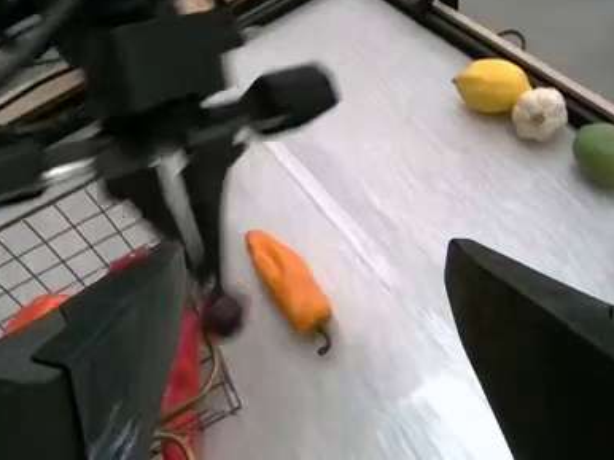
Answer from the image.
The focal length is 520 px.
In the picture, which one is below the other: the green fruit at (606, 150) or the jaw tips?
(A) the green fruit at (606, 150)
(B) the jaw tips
B
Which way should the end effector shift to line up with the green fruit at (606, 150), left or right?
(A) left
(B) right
B
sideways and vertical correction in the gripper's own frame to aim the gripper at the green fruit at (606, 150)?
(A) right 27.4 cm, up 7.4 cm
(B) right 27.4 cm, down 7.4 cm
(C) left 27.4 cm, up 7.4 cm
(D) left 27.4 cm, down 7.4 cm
B
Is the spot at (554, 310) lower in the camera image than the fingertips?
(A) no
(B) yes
B
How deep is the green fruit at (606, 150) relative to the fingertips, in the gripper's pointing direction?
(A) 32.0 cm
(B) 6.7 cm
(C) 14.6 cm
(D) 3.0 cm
A
